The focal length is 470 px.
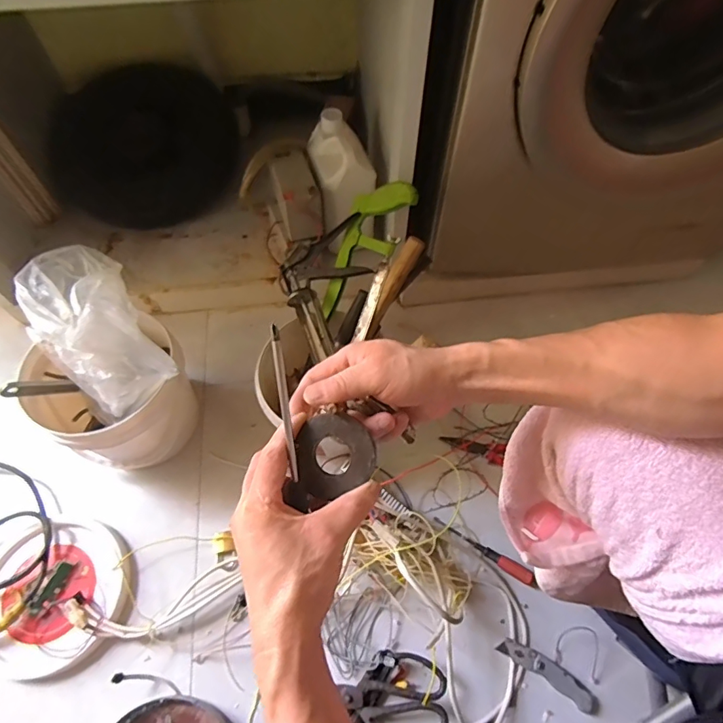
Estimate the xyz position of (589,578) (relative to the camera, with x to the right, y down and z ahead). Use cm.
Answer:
(23.7, 22.6, 48.9)

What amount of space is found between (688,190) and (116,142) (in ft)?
3.768

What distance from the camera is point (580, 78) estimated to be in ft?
1.834

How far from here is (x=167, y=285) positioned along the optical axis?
94.3 cm

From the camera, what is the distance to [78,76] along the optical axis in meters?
1.006

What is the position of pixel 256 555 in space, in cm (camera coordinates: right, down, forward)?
(-7.1, 13.2, 32.0)

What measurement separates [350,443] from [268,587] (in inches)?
4.58

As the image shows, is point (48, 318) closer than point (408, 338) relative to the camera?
Yes

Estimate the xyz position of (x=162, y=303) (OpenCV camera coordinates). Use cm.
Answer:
(-41.0, -11.9, 96.8)

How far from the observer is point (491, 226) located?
845mm

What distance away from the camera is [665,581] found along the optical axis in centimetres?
39.1

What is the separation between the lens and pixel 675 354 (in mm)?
343

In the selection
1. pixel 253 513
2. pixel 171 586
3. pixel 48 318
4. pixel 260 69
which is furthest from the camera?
pixel 260 69

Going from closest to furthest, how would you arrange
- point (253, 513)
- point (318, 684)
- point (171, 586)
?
1. point (318, 684)
2. point (253, 513)
3. point (171, 586)

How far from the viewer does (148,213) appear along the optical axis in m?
1.115

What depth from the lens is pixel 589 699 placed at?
66.6 cm

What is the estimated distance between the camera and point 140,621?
0.704 m

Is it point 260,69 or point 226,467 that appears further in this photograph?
point 260,69

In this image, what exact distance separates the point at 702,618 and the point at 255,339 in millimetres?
768

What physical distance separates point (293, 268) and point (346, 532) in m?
0.551

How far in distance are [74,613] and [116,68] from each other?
105.5cm

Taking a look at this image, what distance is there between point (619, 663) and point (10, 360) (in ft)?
3.896

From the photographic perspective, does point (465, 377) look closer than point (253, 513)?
No
